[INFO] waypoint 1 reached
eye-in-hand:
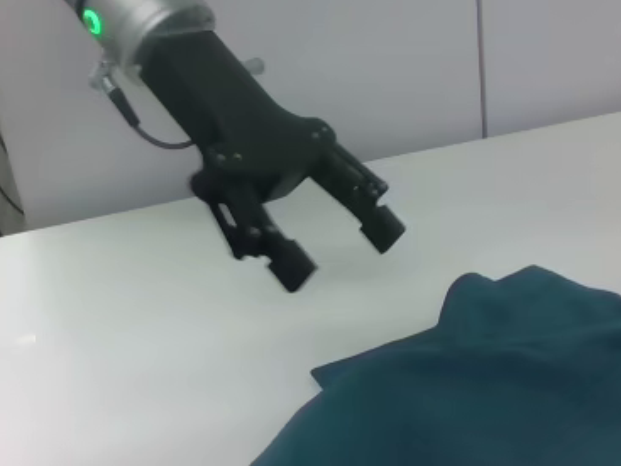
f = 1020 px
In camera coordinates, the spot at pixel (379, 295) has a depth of 65.6 cm.
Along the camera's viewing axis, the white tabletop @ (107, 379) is 61.6 cm out.
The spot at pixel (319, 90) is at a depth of 81.9 cm.
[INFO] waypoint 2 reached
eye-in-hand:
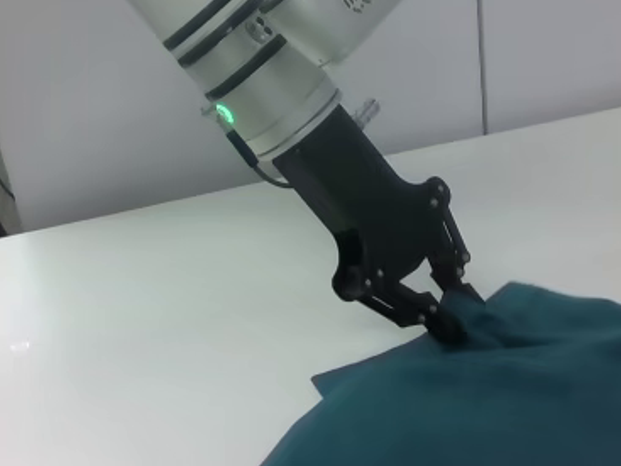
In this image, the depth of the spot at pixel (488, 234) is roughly 69.6 cm.
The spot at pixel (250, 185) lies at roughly 82.2 cm from the camera.
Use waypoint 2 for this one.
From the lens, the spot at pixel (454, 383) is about 54.9 cm away.
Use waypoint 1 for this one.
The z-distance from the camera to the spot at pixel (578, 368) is 55.5 cm.
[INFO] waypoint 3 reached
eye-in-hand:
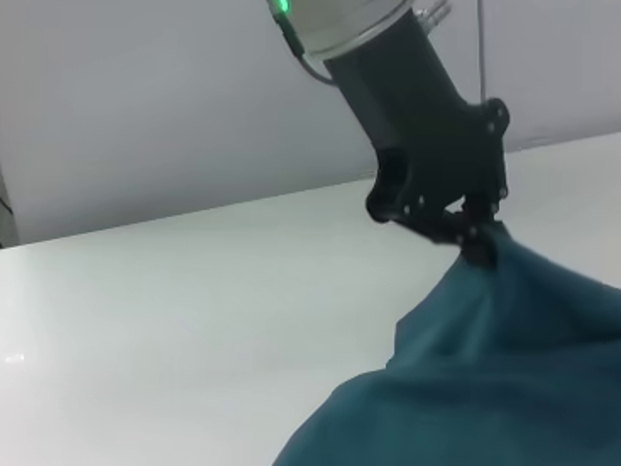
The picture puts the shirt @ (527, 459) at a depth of 51.0 cm.
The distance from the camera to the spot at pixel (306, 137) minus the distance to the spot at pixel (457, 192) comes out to 26.7 cm.
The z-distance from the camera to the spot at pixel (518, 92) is 82.3 cm.
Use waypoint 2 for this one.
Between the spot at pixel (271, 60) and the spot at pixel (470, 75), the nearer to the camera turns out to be the spot at pixel (271, 60).
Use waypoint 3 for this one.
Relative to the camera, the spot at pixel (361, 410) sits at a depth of 54.3 cm.
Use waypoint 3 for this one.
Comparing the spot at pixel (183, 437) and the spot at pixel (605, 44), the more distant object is the spot at pixel (605, 44).
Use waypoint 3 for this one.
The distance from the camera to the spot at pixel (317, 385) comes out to 59.1 cm.
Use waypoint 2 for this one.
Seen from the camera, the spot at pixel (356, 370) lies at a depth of 58.0 cm.
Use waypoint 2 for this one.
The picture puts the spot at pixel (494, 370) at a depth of 55.5 cm.
